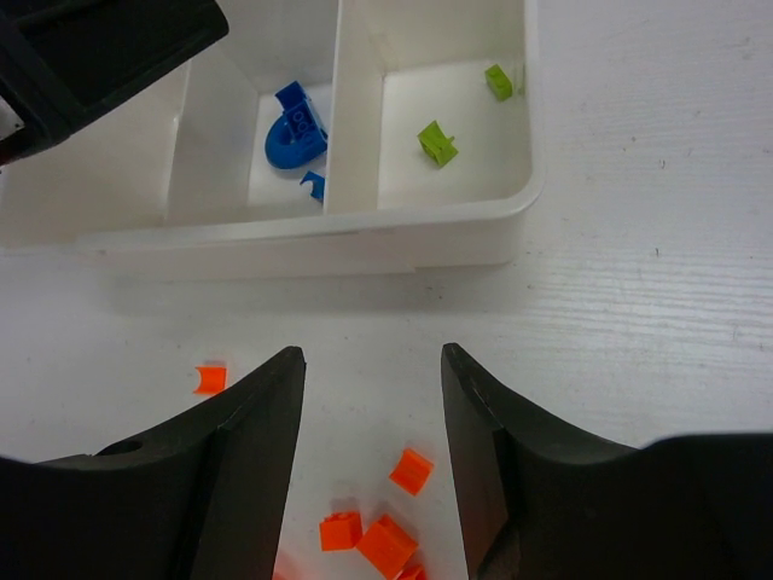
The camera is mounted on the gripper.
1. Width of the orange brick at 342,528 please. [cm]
2.0 cm.
